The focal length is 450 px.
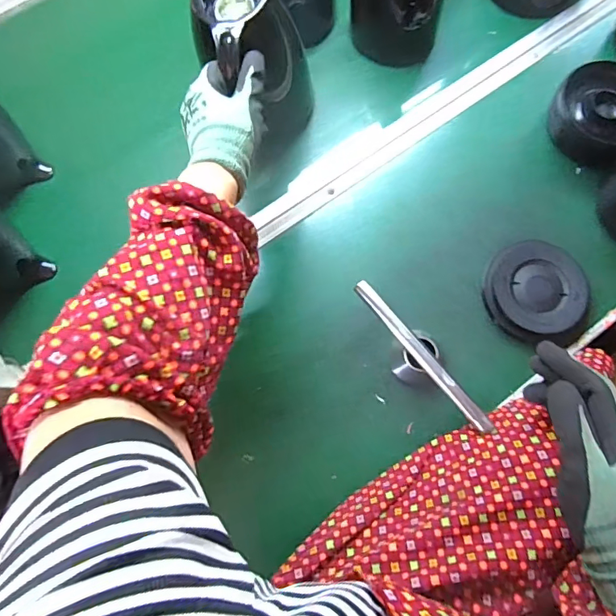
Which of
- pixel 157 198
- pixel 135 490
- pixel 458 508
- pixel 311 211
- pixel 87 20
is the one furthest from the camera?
pixel 87 20

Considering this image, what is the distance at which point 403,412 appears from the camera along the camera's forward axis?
20.67 inches

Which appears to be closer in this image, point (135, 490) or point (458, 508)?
point (135, 490)

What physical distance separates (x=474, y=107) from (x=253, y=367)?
46.9 centimetres

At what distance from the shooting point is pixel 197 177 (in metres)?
0.408

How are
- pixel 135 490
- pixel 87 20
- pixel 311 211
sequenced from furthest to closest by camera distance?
pixel 87 20 → pixel 311 211 → pixel 135 490

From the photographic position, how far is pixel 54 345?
0.967 feet

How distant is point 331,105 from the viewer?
64.2cm

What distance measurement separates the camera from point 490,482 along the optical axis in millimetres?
413

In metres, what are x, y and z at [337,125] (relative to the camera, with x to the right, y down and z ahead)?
(0.046, -0.278, 0.652)

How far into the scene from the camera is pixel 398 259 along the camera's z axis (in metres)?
0.572

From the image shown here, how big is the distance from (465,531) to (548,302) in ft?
0.892

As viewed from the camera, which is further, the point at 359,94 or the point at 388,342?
the point at 359,94

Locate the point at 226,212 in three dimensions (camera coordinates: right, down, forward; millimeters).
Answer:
(-66, -81, 373)

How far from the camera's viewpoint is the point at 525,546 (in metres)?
0.376

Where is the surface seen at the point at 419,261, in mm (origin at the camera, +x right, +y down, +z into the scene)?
(147, -63, 568)

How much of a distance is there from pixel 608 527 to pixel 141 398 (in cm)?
33.1

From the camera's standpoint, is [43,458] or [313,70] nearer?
[43,458]

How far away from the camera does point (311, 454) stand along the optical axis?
540mm

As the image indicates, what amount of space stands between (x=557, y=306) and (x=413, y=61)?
1.285ft

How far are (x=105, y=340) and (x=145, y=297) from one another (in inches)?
1.60

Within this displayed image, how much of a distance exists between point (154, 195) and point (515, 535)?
404mm

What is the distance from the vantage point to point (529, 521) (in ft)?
1.273
